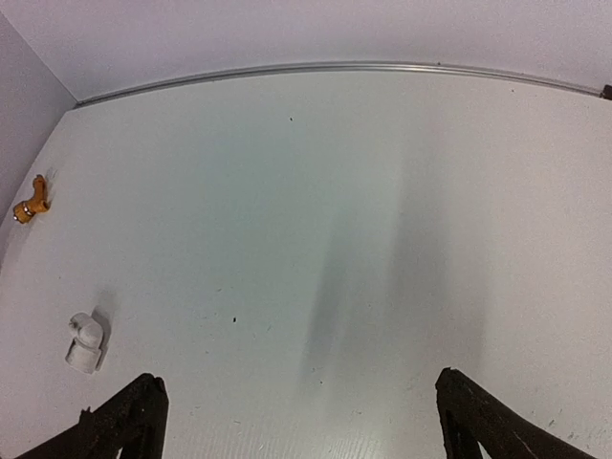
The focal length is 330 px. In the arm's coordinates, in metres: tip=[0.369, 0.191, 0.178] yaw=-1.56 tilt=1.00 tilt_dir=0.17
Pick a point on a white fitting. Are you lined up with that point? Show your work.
White fitting: at (83, 353)
Going straight down, the gripper lands at: (356, 396)
Gap right in the image ≈ -0.294 m
Gap up in the image ≈ 0.028 m
Image right, in the arm's axes = (cos(yaw), sin(yaw)) = (cos(-1.56), sin(-1.56)) = (0.011, -1.000)
Image up, in the arm's axes = (-sin(yaw), cos(yaw)) = (1.000, 0.011)
Move = gap right · image right + gap up · image up = -0.294 · (0.011, -1.000) + 0.028 · (1.000, 0.011) = (0.025, 0.294) m
New position = tip + move = (0.369, 0.191) + (0.025, 0.294) = (0.394, 0.485) m
Distance to move = √(0.025² + 0.294²) = 0.295 m
Lined up (within 0.02 m)? 0.295 ≥ 0.02, so no
